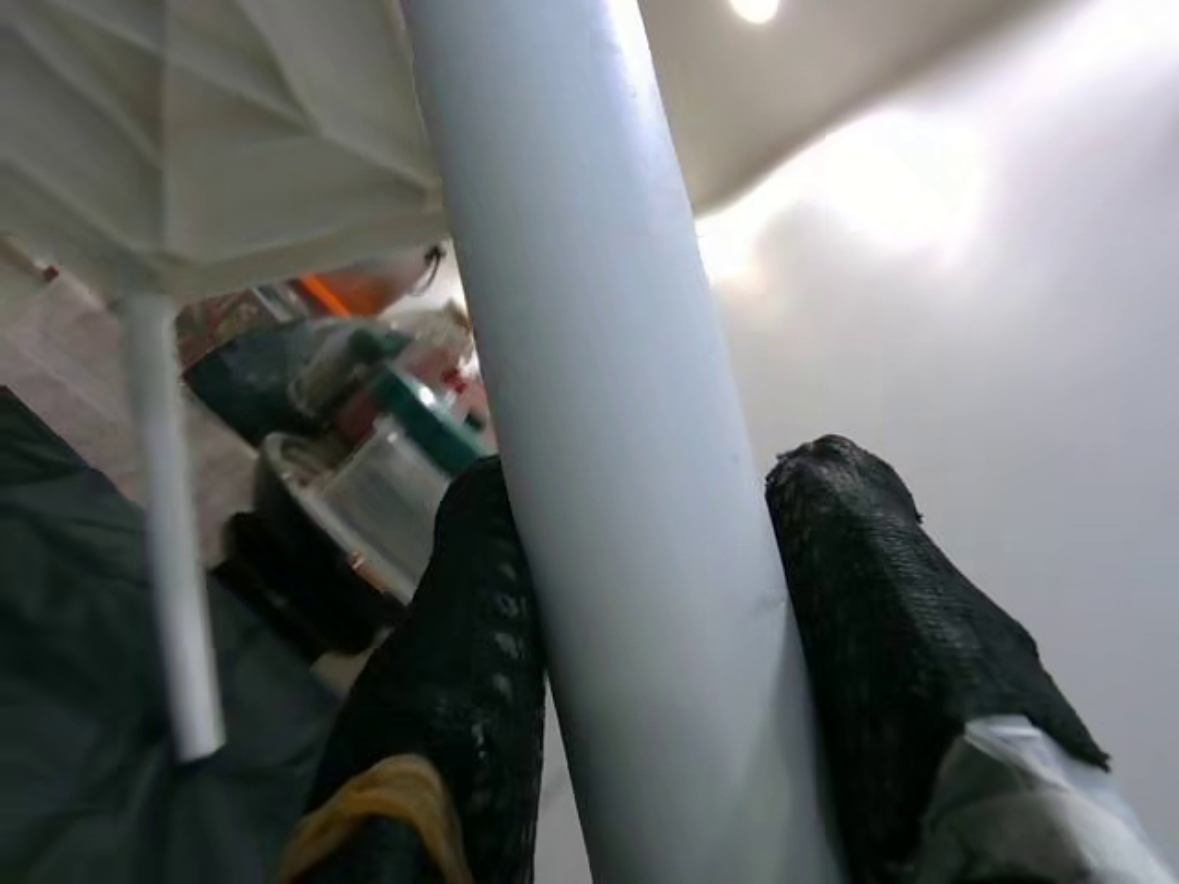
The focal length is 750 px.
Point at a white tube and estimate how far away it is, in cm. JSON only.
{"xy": [619, 424], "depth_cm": 7.4}
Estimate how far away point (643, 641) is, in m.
0.070
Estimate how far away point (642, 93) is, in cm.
8.1
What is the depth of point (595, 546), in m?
0.073
